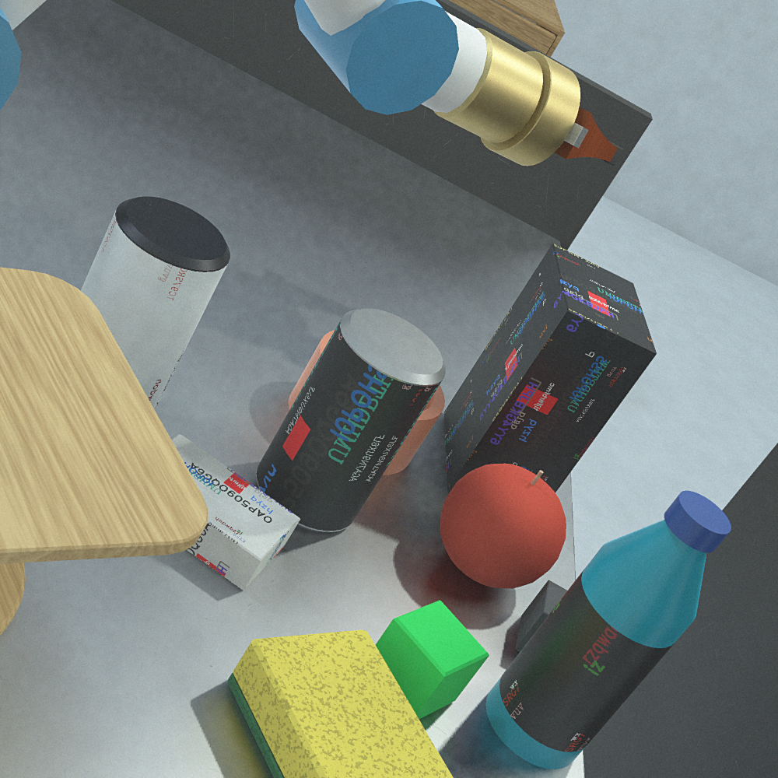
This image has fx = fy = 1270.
Calculate the distance from the spot at pixel (541, 636) to the box seen at (550, 372). I need it in metres. Leave out the unit.

0.195

Which one's further back, the can seen at (155, 283) or the box seen at (550, 372)?

box

How far away from the viewer does the bottle seen at (606, 635) sit, in metres? Leave out the unit.

0.631

